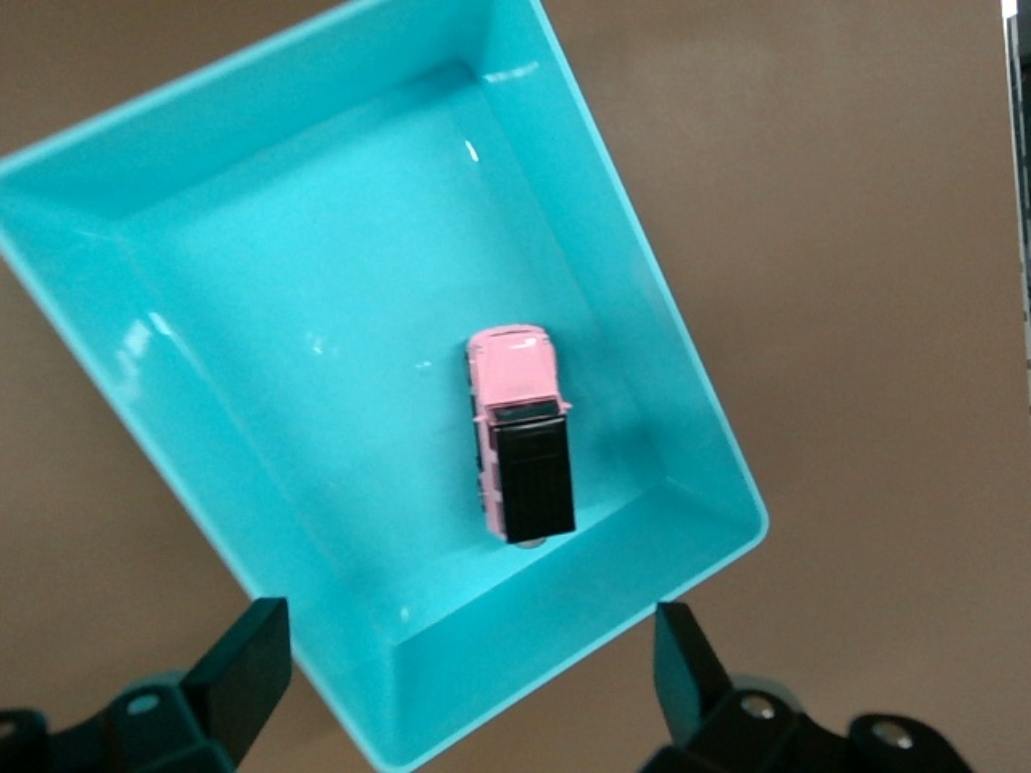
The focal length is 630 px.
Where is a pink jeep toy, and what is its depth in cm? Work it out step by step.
Location: (521, 409)
Opposite edges: (513, 326), (535, 544)
Size in pixels = √((535 − 513)² + (544 − 326)²) = 219 px
Actual size ≈ 12.8 cm
Distance from the camera = focal length × actual size / size in pixels = 630 × 12.8 / 219 = 36.8 cm
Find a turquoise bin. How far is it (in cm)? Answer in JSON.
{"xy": [269, 248], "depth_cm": 35.2}
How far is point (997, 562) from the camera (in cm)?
51.9
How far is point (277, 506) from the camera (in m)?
0.355
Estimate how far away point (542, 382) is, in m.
0.368
